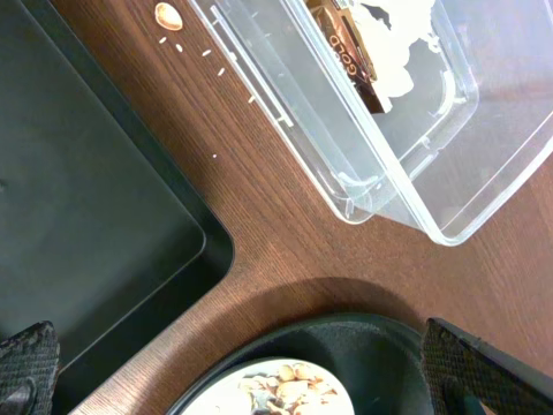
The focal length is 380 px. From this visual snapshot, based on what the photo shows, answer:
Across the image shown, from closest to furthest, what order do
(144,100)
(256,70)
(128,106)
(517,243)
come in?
(128,106), (144,100), (256,70), (517,243)

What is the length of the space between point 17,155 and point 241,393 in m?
0.247

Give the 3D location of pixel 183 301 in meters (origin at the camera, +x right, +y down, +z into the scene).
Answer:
(-0.066, 0.067, 0.261)

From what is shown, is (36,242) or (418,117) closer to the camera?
(36,242)

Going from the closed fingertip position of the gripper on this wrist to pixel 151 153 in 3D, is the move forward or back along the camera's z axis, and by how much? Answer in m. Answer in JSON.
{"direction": "forward", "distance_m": 0.160}

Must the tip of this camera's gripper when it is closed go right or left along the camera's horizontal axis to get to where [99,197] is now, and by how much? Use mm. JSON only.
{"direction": "left", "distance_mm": 113}

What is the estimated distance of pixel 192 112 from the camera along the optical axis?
270mm

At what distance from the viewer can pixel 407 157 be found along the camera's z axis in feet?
1.169

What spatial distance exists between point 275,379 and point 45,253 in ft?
0.690

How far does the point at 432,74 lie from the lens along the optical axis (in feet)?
1.164

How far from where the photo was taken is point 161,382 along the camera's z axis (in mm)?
289

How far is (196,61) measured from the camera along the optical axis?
0.872 feet

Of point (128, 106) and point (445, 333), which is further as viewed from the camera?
point (128, 106)

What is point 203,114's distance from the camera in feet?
0.899

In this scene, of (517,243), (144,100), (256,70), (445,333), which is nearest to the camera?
(445,333)

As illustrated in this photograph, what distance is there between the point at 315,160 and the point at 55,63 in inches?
7.86

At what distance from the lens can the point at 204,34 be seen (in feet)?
0.870

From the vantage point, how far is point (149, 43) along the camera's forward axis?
0.250 m

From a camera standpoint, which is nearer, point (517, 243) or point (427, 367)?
point (427, 367)

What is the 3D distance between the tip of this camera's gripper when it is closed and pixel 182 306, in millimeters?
176

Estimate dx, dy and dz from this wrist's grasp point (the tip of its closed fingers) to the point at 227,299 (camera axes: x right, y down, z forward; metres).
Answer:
(-0.031, 0.041, 0.209)

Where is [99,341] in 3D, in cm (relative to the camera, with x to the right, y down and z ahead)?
(-12.9, 9.8, 26.0)

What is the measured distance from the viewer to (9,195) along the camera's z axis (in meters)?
0.224

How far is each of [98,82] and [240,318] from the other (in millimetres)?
209

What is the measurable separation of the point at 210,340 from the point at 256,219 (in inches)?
4.18

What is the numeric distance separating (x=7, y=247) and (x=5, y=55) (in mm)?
120

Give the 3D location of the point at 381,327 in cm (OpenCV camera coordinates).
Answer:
(10.0, 11.6, 36.9)
